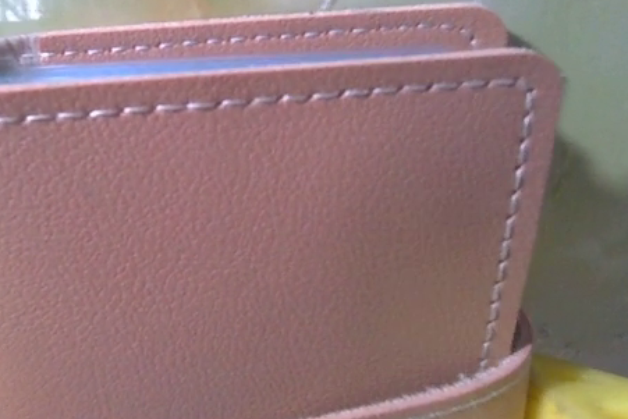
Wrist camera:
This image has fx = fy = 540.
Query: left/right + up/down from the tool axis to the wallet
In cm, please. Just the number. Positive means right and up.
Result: (-0.4, 4.0)
